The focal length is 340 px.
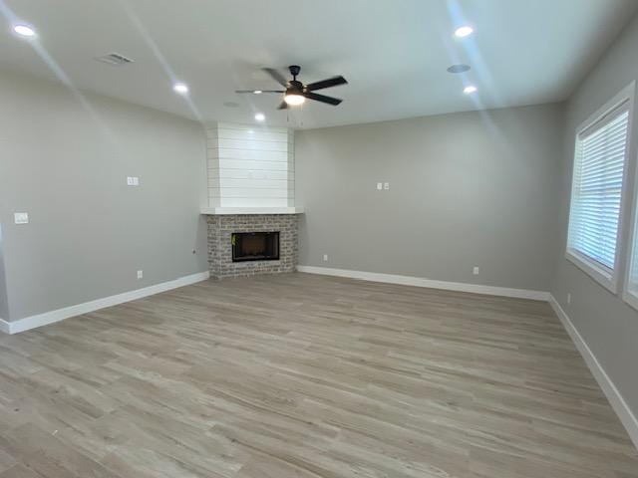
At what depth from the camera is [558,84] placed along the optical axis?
3.91 m

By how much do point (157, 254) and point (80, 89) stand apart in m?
2.38

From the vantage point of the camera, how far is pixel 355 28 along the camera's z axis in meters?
2.67

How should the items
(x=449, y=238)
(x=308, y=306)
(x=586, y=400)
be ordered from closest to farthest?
(x=586, y=400) < (x=308, y=306) < (x=449, y=238)

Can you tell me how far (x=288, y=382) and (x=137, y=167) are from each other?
384cm

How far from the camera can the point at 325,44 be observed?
294cm

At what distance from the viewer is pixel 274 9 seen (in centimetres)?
241

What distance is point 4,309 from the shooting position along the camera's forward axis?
3.70m

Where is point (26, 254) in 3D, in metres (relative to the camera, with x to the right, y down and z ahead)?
(-3.23, 0.17, 3.75)

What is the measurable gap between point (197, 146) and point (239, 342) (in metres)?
3.77

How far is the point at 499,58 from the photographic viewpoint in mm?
3186

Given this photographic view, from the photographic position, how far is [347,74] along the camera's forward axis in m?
3.63

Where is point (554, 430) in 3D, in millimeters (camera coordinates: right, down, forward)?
(1498, 1219, 2160)

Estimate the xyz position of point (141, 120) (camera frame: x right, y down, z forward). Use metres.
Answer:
(-2.55, -1.69, 4.87)

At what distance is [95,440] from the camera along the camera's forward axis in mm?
2051

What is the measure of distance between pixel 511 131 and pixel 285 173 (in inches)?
150

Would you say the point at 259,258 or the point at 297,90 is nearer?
the point at 297,90

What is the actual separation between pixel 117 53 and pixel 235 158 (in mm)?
3029

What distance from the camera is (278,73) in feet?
11.4

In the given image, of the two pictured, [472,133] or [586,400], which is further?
[472,133]

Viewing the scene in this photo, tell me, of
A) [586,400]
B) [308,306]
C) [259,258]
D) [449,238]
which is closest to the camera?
[586,400]

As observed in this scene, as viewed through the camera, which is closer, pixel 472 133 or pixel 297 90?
pixel 297 90

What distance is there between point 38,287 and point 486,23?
202 inches
